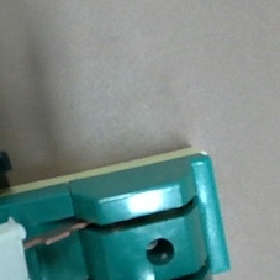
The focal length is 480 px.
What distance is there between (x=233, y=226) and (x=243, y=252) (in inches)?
0.48

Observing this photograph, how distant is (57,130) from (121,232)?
0.057 metres

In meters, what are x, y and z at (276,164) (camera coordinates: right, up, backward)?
(0.057, -0.010, -0.206)

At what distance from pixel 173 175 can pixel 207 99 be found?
0.051m

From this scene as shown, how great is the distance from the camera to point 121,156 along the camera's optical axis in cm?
19.2

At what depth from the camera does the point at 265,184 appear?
0.206m

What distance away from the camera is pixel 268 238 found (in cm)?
20.8

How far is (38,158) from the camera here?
18.5 centimetres

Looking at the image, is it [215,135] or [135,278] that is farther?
[215,135]

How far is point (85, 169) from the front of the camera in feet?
0.622

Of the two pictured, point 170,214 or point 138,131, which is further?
point 138,131

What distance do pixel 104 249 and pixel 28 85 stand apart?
2.84 inches

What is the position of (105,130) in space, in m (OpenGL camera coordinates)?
(-0.014, 0.004, -0.190)

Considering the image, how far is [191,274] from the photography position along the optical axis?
158mm

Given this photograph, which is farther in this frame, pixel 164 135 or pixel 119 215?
pixel 164 135

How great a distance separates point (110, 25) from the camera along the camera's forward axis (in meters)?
0.187

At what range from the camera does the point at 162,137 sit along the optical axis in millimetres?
195
